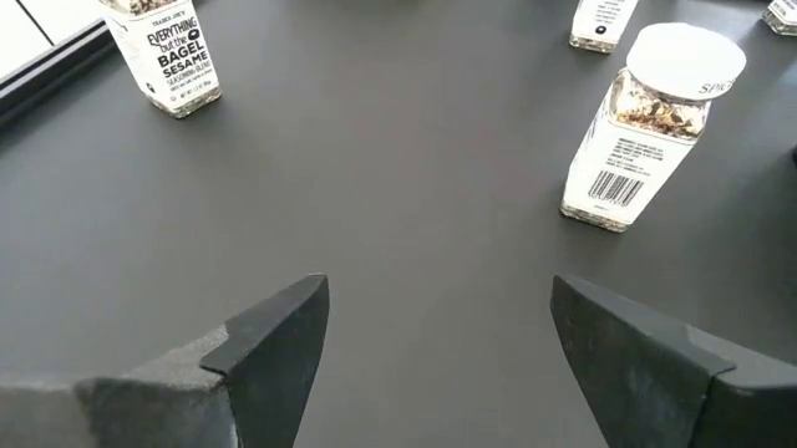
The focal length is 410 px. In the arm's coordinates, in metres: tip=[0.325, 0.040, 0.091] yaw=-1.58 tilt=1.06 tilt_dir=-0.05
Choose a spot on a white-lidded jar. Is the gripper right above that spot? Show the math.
White-lidded jar: pixel (685, 61)
Going straight down, the gripper lands at: (411, 408)
Gap right in the picture ≈ 0.114 m
Gap up in the picture ≈ 0.114 m
Picture right, in the arm's axes = (cos(yaw), sin(yaw)) = (cos(-1.58), sin(-1.58)) = (-0.009, -1.000)
Picture up, in the arm's axes = (-sin(yaw), cos(yaw)) = (1.000, -0.009)
Move = gap right · picture right + gap up · picture up = 0.114 · (-0.009, -1.000) + 0.114 · (1.000, -0.009) = (0.113, -0.115) m
New position = tip + move = (0.325, 0.040) + (0.113, -0.115) = (0.438, -0.075) m
Length of the move = √(0.113² + (-0.115)²) = 0.161 m
Lined up (within 0.02 m)? 0.161 ≥ 0.02, so no
